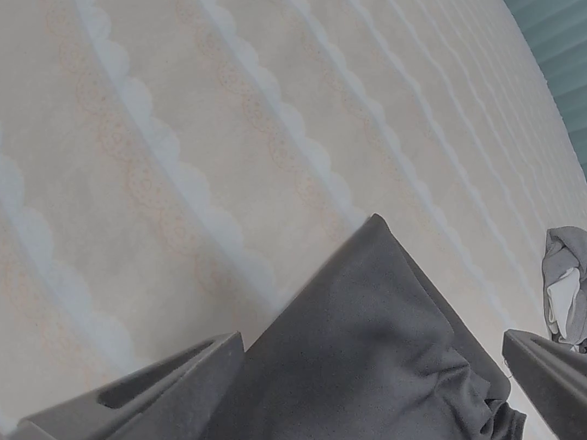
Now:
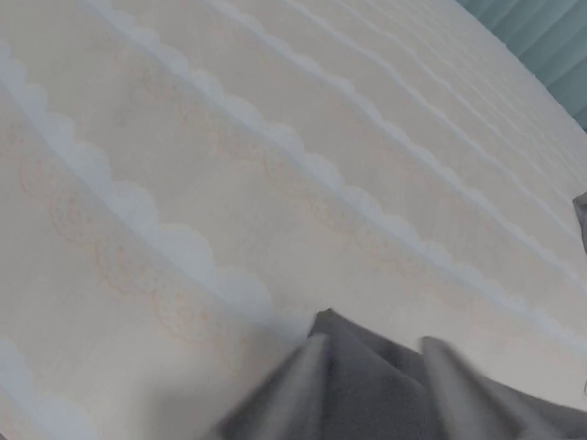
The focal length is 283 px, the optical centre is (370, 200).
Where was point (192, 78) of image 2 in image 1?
[329, 49]
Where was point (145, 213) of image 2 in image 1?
[297, 127]
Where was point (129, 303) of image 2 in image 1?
[281, 173]
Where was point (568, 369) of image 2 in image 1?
[497, 336]
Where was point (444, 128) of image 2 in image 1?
[469, 138]
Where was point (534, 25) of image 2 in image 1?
[579, 73]
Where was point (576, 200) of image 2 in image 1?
[550, 230]
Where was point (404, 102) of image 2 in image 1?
[449, 110]
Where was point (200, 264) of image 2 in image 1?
[322, 166]
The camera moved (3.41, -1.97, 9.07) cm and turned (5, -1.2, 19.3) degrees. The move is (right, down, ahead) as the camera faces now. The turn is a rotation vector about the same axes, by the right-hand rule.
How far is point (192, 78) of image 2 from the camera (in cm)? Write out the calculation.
Same point in image 1: (329, 49)
Lens distortion: too large to triangulate
Estimated depth: about 13.4 cm
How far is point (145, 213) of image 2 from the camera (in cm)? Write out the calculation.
Same point in image 1: (297, 127)
Lens distortion: too large to triangulate
Estimated depth: about 9.4 cm
